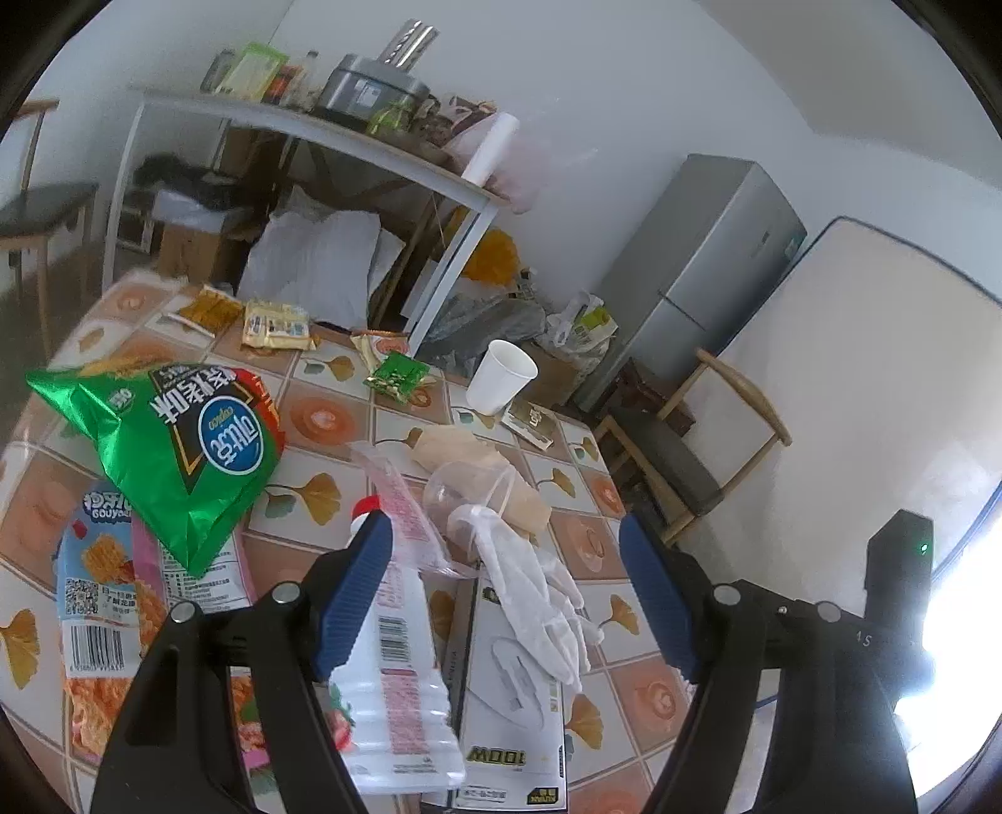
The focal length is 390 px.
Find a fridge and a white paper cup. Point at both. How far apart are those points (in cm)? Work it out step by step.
Fridge: at (718, 241), depth ~ 145.3 cm
White paper cup: at (506, 369), depth ~ 47.2 cm
Difference across the image ~ 127.6 cm
Depth difference = 145.3 - 47.2 = 98.1 cm
Straight-line distance = sqrt(difference across the image**2 + depth difference**2) = sqrt(127.6**2 + 98.1**2) = 161.0 cm
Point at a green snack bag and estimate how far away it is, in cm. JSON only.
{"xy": [189, 442], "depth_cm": 18.3}
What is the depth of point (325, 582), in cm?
7.7
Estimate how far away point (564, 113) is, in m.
1.563
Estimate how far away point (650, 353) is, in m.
1.799
